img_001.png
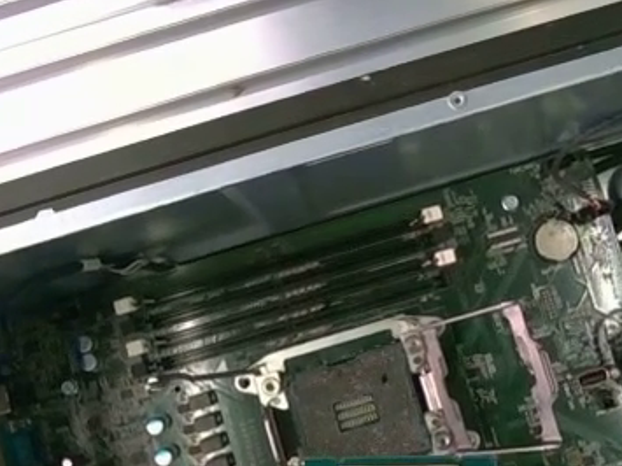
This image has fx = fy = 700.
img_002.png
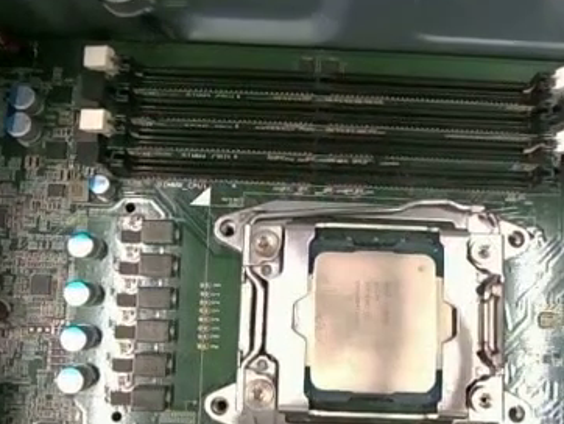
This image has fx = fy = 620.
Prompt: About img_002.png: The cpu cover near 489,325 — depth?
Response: 19.0 cm

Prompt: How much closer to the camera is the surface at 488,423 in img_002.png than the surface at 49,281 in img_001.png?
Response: 10.5 cm

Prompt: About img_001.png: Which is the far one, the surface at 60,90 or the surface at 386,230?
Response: the surface at 60,90

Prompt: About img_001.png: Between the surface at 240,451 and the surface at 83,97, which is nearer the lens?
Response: the surface at 240,451

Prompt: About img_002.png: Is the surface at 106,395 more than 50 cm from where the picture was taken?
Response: no

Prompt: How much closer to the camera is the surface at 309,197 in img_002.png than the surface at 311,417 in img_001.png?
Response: 11.9 cm

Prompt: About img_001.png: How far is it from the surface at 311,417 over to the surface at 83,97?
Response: 20.7 cm

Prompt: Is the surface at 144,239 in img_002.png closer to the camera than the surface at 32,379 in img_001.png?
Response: yes

